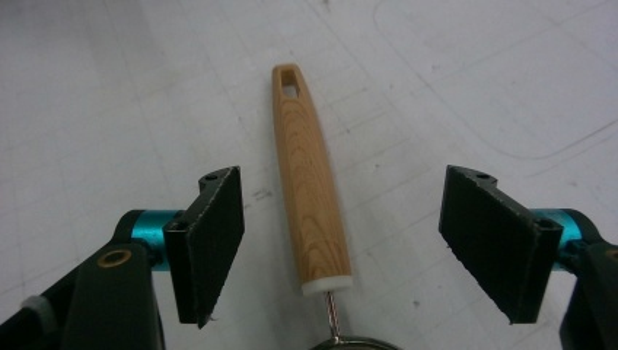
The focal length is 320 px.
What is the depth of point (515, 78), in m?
0.182
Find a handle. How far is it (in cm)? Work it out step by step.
Pixel: (312, 207)
Opposite edges: (282, 182), (330, 173)
Size in pixels = sqrt((330 - 282)^2 + (182 - 173)^2) = 49 px
Actual size ≈ 2.1 cm
Depth = focal length * actual size / size in pixels = 320 * 2.1 / 49 = 13.7 cm
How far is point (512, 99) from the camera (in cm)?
17.5
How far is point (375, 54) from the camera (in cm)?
19.4
